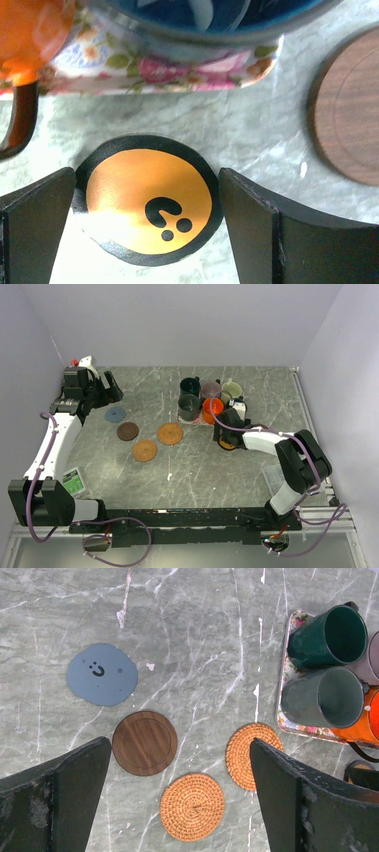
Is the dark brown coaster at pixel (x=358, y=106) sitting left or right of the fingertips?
right

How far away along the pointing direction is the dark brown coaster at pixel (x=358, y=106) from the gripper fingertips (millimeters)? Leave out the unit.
25

